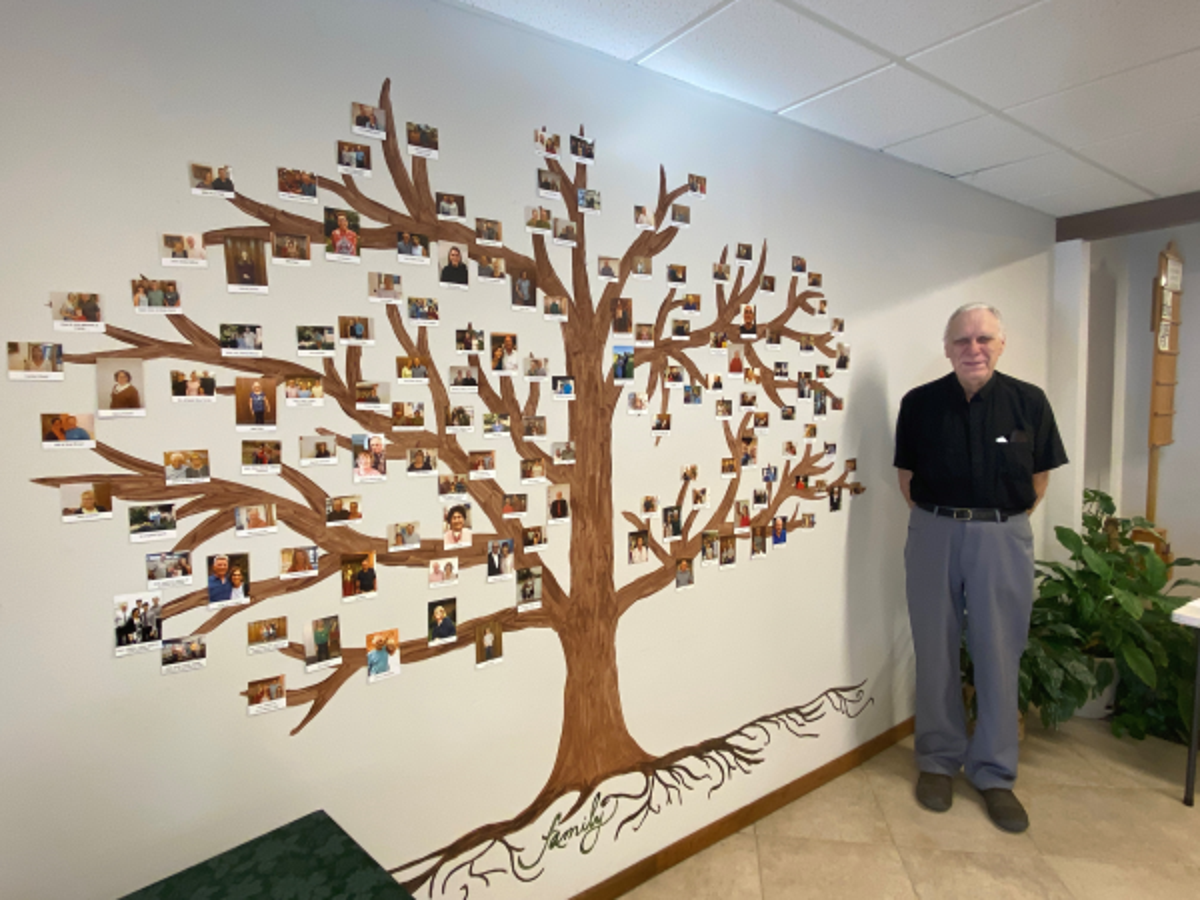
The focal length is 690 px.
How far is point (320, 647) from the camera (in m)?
1.50
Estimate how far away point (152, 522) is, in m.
1.31
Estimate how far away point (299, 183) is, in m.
1.43
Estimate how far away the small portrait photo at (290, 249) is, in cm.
142.8
